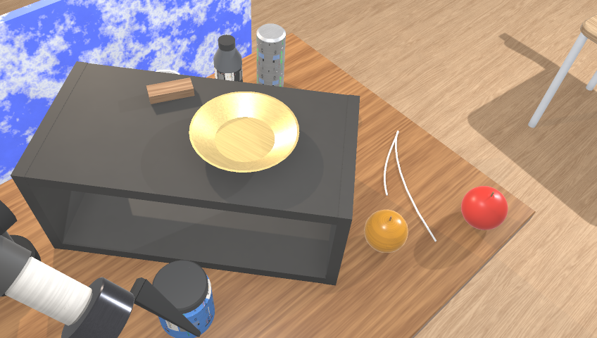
1. Can you tell if the jar at column 186, row 296 is more than 31 centimetres away from the camera?
yes
2. Quick one: the block at column 170, row 90 or the spot at column 100, row 56, which is farther out from the camera?
the spot at column 100, row 56
3. In terms of distance from the camera, does the spot at column 336, row 145 exceed the spot at column 515, row 156?
no
4. How far does the plate at column 243, row 132 lie from the point of view of this shot?
73 centimetres
